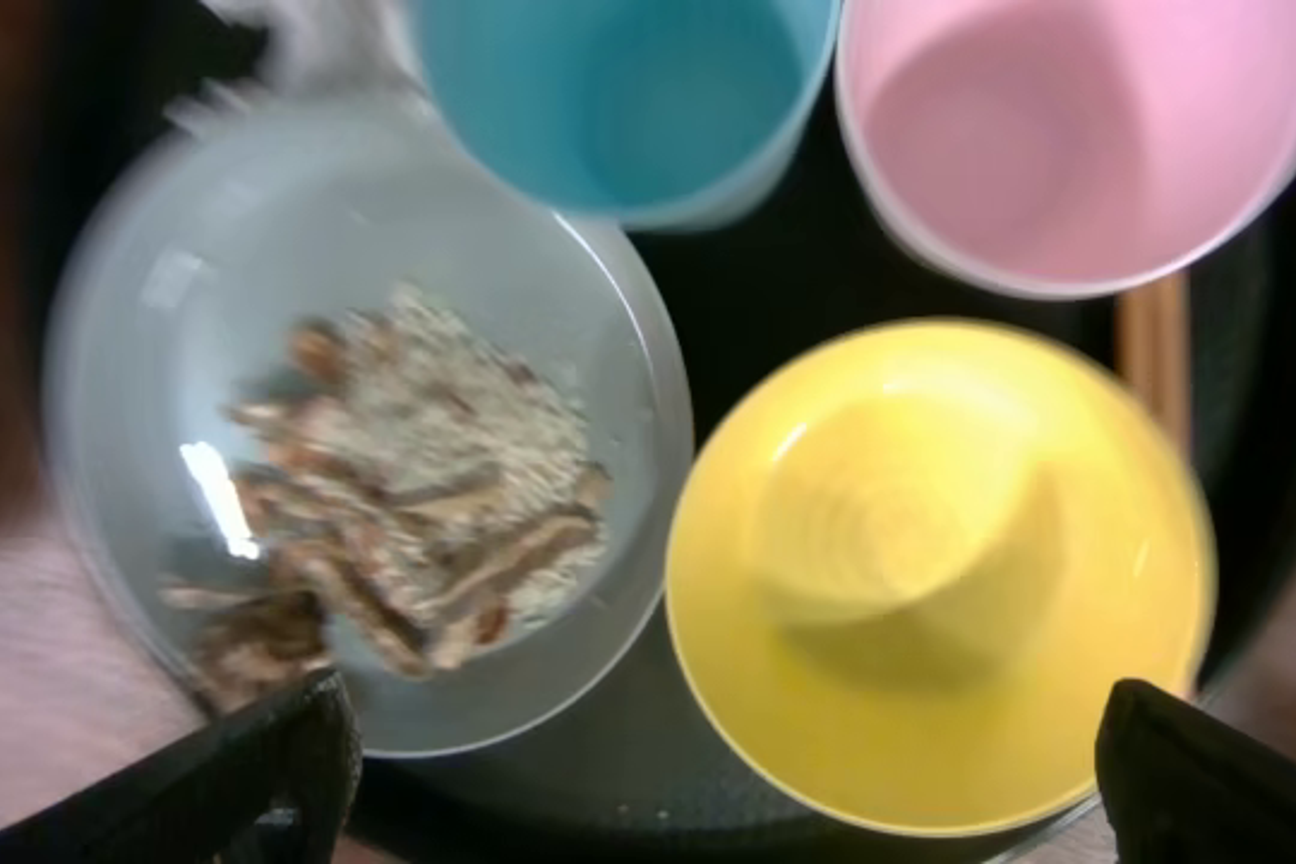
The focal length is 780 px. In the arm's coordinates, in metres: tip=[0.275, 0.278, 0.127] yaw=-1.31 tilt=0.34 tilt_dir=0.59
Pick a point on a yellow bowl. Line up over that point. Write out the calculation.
Yellow bowl: at (939, 560)
Spot straight below the gripper: (777, 503)
Error right in the image ~ 0.047 m
Error up in the image ~ -0.016 m
Image right, in the arm's axes = (cos(yaw), sin(yaw)) = (cos(-1.31), sin(-1.31)) = (0.258, -0.966)
Image up, in the arm's axes = (-sin(yaw), cos(yaw)) = (0.966, 0.258)
Move = error right * image right + error up * image up = 0.047 * (0.258, -0.966) + (-0.016) * (0.966, 0.258) = (-0.003, -0.050) m
Goal = tip + move = (0.275, 0.278) + (-0.003, -0.050) = (0.272, 0.228) m
Distance to move = sqrt((-0.003)**2 + (-0.050)**2) = 0.050 m
Lined up before the move (within 0.02 m)? 0.050 >= 0.02, so no
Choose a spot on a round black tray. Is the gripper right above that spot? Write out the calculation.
Round black tray: at (620, 781)
Spot straight below the gripper: (777, 503)
Error right in the image ~ -0.048 m
Error up in the image ~ -0.091 m
Image right, in the arm's axes = (cos(yaw), sin(yaw)) = (cos(-1.31), sin(-1.31)) = (0.258, -0.966)
Image up, in the arm's axes = (-sin(yaw), cos(yaw)) = (0.966, 0.258)
Move = error right * image right + error up * image up = -0.048 * (0.258, -0.966) + (-0.091) * (0.966, 0.258) = (-0.100, 0.023) m
Goal = tip + move = (0.275, 0.278) + (-0.100, 0.023) = (0.175, 0.301) m
Distance to move = sqrt((-0.100)**2 + 0.023**2) = 0.103 m
Lined up (within 0.02 m)? 0.103 >= 0.02, so no
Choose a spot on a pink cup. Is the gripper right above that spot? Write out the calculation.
Pink cup: at (1078, 133)
Spot straight below the gripper: (777, 503)
Error right in the image ~ 0.078 m
Error up in the image ~ 0.101 m
Image right, in the arm's axes = (cos(yaw), sin(yaw)) = (cos(-1.31), sin(-1.31)) = (0.258, -0.966)
Image up, in the arm's axes = (-sin(yaw), cos(yaw)) = (0.966, 0.258)
Move = error right * image right + error up * image up = 0.078 * (0.258, -0.966) + 0.101 * (0.966, 0.258) = (0.118, -0.049) m
Goal = tip + move = (0.275, 0.278) + (0.118, -0.049) = (0.393, 0.229) m
Distance to move = sqrt(0.118**2 + (-0.049)**2) = 0.128 m
Lined up (within 0.02 m)? 0.128 >= 0.02, so no
